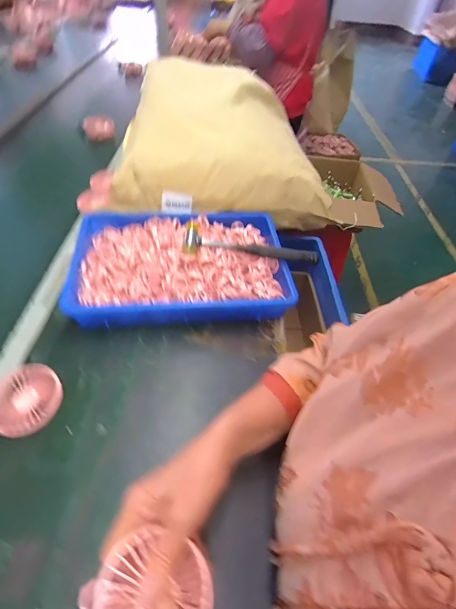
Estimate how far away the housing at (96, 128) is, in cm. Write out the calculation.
Opposite edges: (82, 128), (115, 128)
Real size ≈ 10.4 cm
Size in pixels = 115 - 82 = 33 px
Focal length ≈ 320 px
Depth = focal length × real size / size in pixels = 320 × 10.4 / 33 = 100.8 cm
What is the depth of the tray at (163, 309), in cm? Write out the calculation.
Opposite edges: (59, 300), (296, 290)
Real size ≈ 43.2 cm
Size in pixels = √((296 - 59)² + (300 - 290)²) = 237 px
Depth = focal length × real size / size in pixels = 320 × 43.2 / 237 = 58.3 cm
